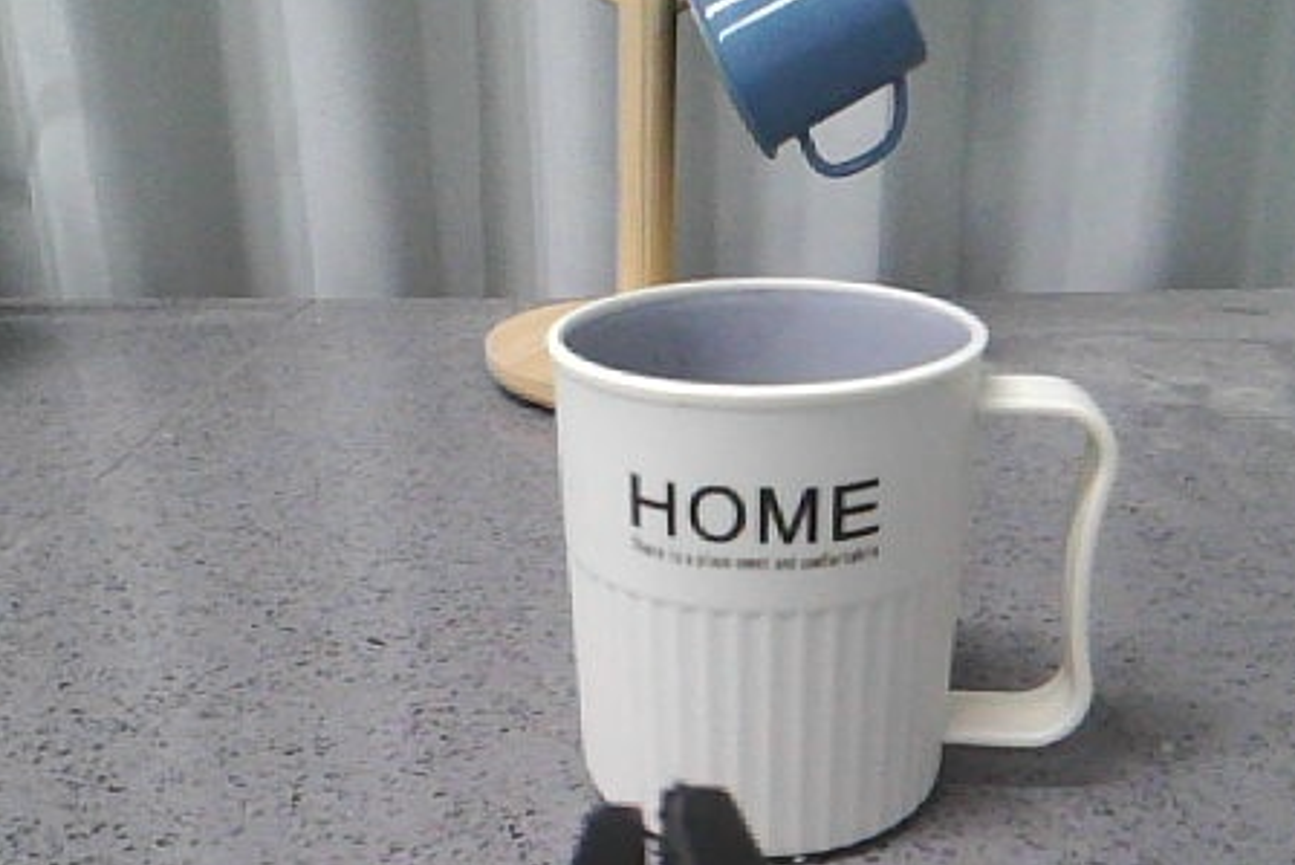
Operator: how wide is the cup seen at x=776, y=580, more than 4.9 centimetres? Reply YES or NO.
Robot: YES
Operator: From where this photo was taken, how far away is the cup seen at x=776, y=580? Tell me briefly.
Robot: It's 24.0 centimetres away.
